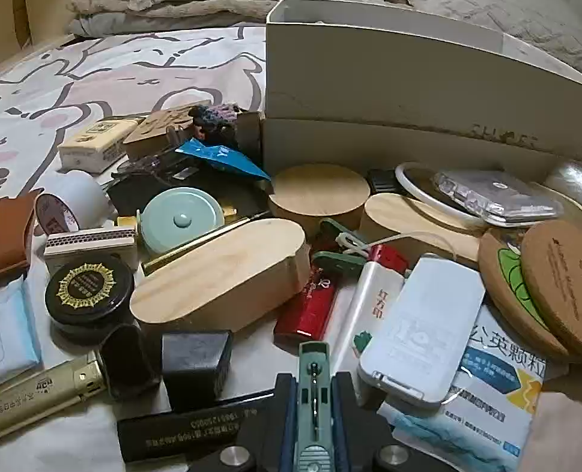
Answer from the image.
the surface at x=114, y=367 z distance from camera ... 12.6 cm
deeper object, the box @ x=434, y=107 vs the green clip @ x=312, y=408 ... the box
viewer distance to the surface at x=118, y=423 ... 12.1 cm
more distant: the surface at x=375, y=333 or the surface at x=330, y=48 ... the surface at x=330, y=48
